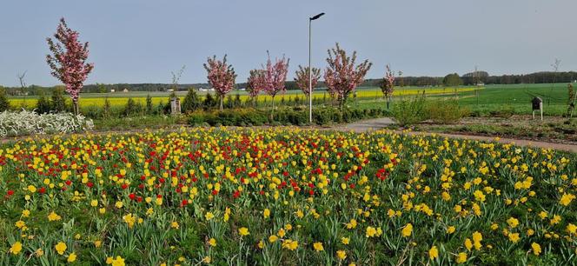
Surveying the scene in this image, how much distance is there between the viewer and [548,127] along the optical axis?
13.3 meters

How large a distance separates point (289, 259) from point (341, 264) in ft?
1.47

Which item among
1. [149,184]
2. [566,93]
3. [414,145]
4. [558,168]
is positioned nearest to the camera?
[149,184]

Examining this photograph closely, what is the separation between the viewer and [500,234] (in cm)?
370

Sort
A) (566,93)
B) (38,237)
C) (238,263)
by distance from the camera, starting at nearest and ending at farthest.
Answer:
(238,263) → (38,237) → (566,93)

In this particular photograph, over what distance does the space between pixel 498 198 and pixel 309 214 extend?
7.58ft

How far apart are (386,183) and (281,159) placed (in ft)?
5.79

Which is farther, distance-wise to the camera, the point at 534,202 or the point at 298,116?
the point at 298,116

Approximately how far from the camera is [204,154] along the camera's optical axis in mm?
5895

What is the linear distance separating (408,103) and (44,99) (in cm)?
2237

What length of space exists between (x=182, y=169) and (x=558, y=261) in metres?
4.76

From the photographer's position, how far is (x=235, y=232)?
3.63 metres

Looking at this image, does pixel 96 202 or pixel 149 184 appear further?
pixel 149 184

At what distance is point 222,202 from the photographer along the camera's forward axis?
4512 millimetres

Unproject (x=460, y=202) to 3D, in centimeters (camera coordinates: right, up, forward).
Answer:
(201, -82, 423)

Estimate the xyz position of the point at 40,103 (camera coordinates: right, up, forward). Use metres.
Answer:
(-15.95, 1.87, 23.36)

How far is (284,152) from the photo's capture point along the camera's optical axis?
6727 mm

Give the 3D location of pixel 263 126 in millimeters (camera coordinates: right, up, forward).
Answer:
(-1137, 299, 16672)

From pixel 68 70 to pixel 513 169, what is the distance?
1709 cm

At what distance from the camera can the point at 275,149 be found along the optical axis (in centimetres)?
670

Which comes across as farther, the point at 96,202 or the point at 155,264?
the point at 96,202

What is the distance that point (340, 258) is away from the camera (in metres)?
2.81

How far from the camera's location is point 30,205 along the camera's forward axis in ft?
14.1
